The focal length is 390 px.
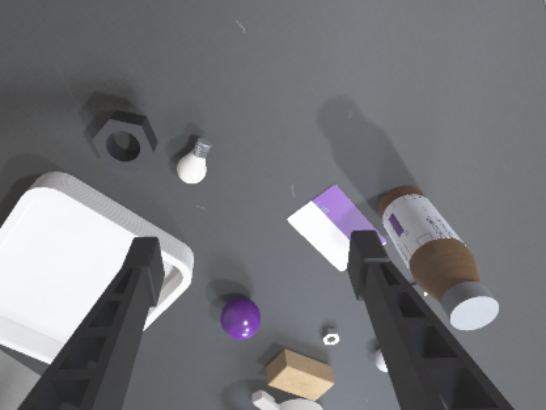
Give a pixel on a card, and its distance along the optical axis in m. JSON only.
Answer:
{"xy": [331, 224], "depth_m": 0.361}

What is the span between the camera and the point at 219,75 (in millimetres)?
281

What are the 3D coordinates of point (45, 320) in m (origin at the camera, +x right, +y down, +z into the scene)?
(-0.232, 0.117, 0.393)

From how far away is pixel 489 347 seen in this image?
0.478 m

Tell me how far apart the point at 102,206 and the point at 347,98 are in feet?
0.697

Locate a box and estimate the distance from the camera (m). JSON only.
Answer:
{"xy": [299, 375], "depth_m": 0.440}

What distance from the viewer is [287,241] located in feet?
1.208

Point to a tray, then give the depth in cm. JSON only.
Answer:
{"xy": [58, 266], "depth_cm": 35.8}

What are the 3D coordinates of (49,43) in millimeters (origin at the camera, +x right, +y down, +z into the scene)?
(-153, -111, 259)

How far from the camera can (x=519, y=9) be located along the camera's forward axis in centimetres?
27.6

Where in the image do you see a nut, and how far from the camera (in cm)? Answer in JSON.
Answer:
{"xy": [121, 153], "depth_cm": 29.6}

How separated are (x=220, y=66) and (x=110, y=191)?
141 mm

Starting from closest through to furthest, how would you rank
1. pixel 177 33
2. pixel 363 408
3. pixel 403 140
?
pixel 177 33 < pixel 403 140 < pixel 363 408

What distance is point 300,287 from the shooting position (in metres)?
0.401

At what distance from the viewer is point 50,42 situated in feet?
0.847

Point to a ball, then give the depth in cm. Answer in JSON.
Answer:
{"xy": [240, 318], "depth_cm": 37.0}

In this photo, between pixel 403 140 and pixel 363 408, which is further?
pixel 363 408

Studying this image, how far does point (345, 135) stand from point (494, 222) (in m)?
0.175

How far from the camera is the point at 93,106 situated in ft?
0.933

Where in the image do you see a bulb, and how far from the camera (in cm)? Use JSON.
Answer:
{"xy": [194, 163], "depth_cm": 29.6}

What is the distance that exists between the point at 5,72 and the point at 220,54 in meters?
0.152

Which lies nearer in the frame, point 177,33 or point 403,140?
point 177,33

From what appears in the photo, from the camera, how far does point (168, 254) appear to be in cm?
33.2
